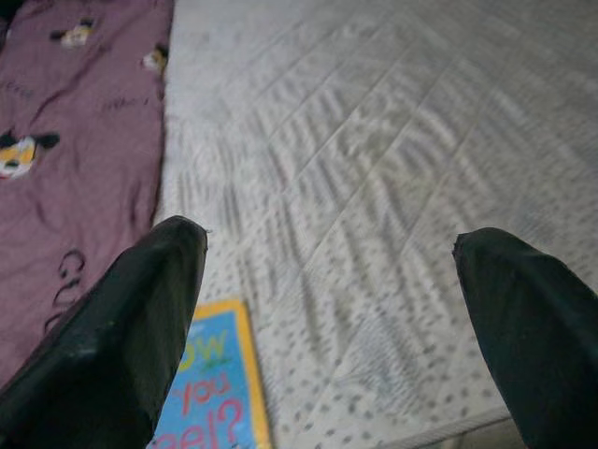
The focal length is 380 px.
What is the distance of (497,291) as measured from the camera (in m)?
0.083

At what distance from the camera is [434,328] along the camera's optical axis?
1.334ft

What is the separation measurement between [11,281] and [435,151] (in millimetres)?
621

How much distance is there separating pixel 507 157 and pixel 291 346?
41.2 centimetres

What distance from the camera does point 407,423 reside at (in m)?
0.354

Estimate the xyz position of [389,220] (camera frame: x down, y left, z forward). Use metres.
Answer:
(0.000, -0.117, 0.506)

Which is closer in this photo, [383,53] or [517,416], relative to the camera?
[517,416]

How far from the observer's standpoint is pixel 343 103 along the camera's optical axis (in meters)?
0.687

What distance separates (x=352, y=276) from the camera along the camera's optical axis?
1.507ft

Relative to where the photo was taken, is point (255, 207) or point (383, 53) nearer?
point (255, 207)

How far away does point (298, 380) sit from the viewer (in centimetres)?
39.1

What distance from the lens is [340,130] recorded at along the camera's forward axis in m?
0.639

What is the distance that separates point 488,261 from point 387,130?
56.9cm

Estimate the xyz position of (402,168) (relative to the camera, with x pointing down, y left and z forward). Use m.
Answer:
(-0.076, -0.150, 0.563)

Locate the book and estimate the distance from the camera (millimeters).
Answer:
(211, 379), 393 millimeters

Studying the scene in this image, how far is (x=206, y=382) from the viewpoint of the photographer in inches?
15.44

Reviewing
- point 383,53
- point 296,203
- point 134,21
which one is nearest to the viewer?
point 296,203

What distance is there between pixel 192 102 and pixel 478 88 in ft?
1.759
